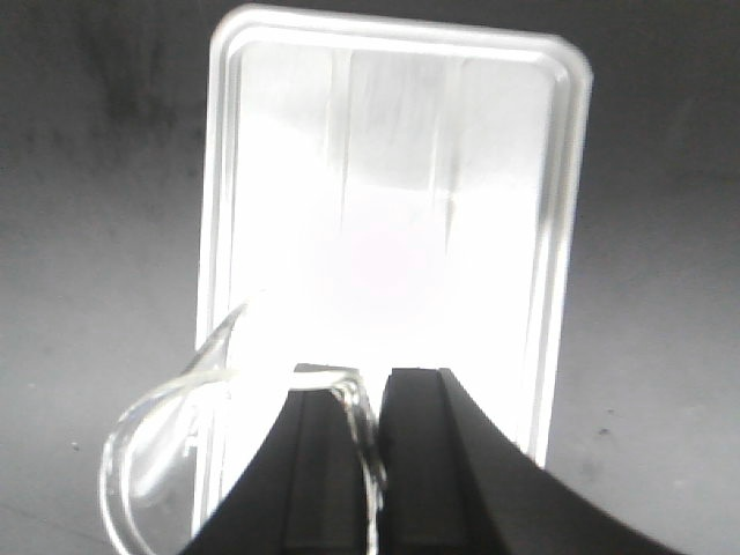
| the spot at x=723, y=360 distance from lens | 251 mm. |
| estimated depth of the spot at x=131, y=219 | 239 mm. |
| more remote of the spot at x=96, y=368 and the spot at x=445, y=465 | The spot at x=96, y=368. |
| viewer distance to the spot at x=392, y=503 | 75 mm. |
| camera depth of the spot at x=190, y=438 | 223 mm. |
| range to the spot at x=398, y=354 | 241 mm. |
